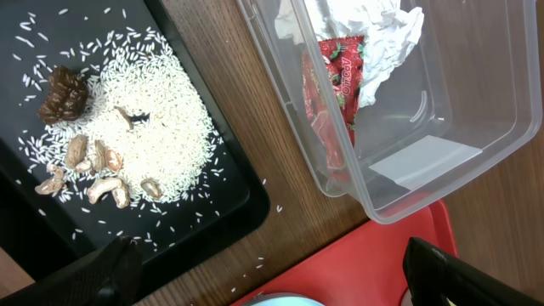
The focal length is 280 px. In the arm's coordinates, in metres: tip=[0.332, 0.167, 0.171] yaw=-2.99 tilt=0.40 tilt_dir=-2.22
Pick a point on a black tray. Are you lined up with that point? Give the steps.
Black tray: pixel (36, 241)
Where the gripper would land: (217, 156)
Gap right in the image ~ -0.150 m
Gap up in the image ~ -0.063 m
Image right, in the arm's axes = (cos(yaw), sin(yaw)) = (cos(-2.99), sin(-2.99)) = (-0.989, -0.151)
Image up, in the arm's axes = (-sin(yaw), cos(yaw)) = (0.151, -0.989)
Move = gap right * image right + gap up * image up = -0.150 * (-0.989, -0.151) + (-0.063) * (0.151, -0.989) = (0.139, 0.085) m
New position = tip + move = (0.332, 0.167) + (0.139, 0.085) = (0.471, 0.252) m
Length of the move = sqrt(0.139**2 + 0.085**2) = 0.163 m
Lined up (within 0.02 m)? 0.163 >= 0.02, so no
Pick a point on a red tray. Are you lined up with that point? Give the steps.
Red tray: pixel (352, 274)
Where the gripper would land: (217, 156)
Gap right in the image ~ 0.162 m
Gap up in the image ~ -0.161 m
Image right, in the arm's axes = (cos(yaw), sin(yaw)) = (cos(-2.99), sin(-2.99)) = (-0.989, -0.151)
Image up, in the arm's axes = (-sin(yaw), cos(yaw)) = (0.151, -0.989)
Move = gap right * image right + gap up * image up = 0.162 * (-0.989, -0.151) + (-0.161) * (0.151, -0.989) = (-0.185, 0.135) m
New position = tip + move = (0.332, 0.167) + (-0.185, 0.135) = (0.147, 0.302) m
Length of the move = sqrt((-0.185)**2 + 0.135**2) = 0.229 m
Lined up (within 0.02 m)? 0.229 >= 0.02, so no
